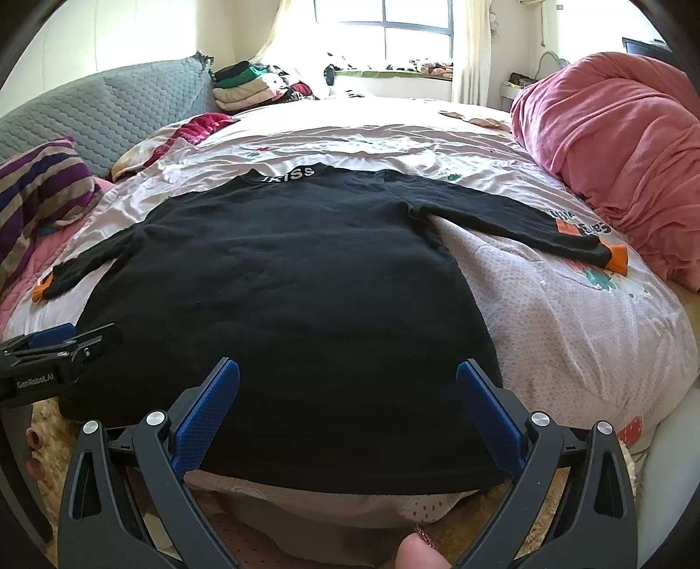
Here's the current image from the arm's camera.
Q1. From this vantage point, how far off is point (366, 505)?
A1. About 143 mm.

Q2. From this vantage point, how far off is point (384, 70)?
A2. About 2168 mm.

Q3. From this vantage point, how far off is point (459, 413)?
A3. About 148 mm.

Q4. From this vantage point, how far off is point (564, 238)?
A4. About 267 mm.

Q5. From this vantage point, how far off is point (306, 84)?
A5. About 1898 mm.

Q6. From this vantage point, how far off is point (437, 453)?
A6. About 136 mm.

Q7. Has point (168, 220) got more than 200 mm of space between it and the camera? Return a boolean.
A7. True

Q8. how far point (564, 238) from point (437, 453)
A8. About 315 mm.

